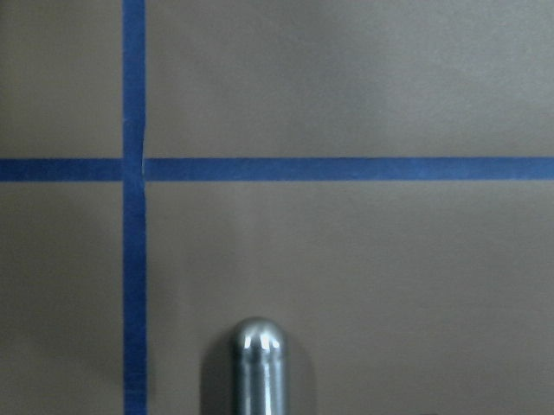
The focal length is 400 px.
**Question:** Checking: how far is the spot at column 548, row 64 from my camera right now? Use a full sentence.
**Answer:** Seen from the camera, the spot at column 548, row 64 lies at a depth of 16.9 cm.

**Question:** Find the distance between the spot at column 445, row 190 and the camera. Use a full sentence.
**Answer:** The distance between the lens and the spot at column 445, row 190 is 16.8 cm.

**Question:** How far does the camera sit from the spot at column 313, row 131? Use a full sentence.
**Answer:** The photo places the spot at column 313, row 131 at a depth of 16.8 cm.

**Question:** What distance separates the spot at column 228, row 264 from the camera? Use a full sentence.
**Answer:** The spot at column 228, row 264 is at a depth of 16.7 cm.

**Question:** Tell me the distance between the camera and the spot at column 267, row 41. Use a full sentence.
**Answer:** The range from the camera to the spot at column 267, row 41 is 16.9 cm.

